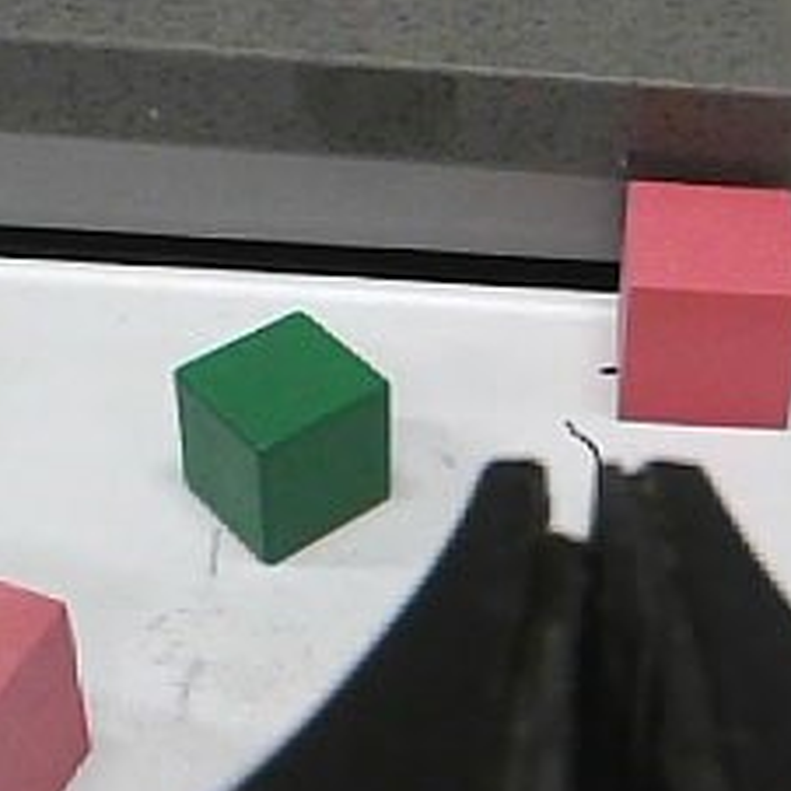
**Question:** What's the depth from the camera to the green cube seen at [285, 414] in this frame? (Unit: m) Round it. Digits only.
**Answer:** 0.51

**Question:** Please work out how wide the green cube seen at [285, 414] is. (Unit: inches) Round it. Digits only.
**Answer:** 3

